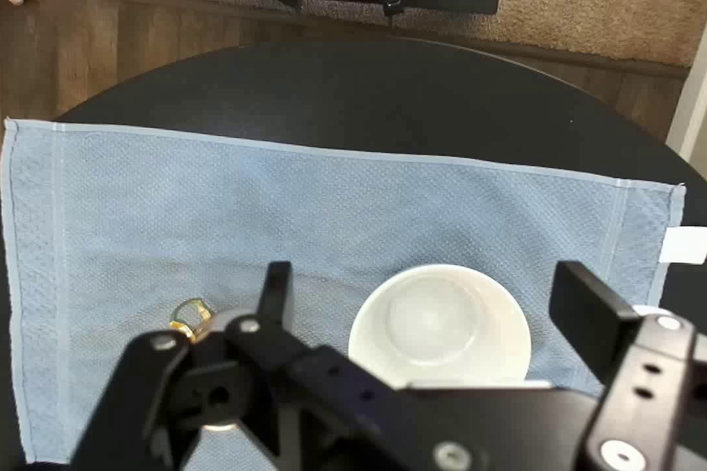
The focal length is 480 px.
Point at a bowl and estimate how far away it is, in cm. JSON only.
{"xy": [438, 320], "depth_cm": 48.2}
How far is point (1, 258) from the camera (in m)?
0.519
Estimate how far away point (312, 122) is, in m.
0.460
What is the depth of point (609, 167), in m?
0.450
